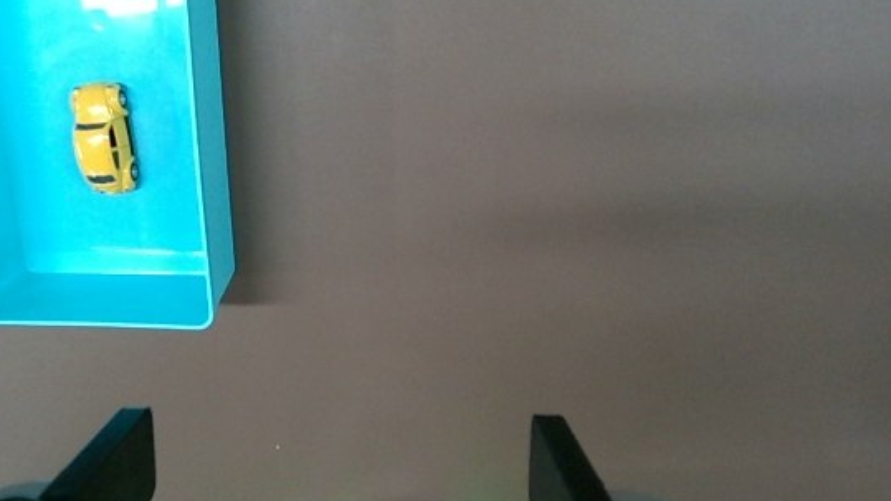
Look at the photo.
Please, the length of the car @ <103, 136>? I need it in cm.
10.4
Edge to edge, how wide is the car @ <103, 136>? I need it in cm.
4.9
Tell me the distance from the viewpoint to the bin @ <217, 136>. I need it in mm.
579
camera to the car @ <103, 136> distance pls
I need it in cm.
58.4
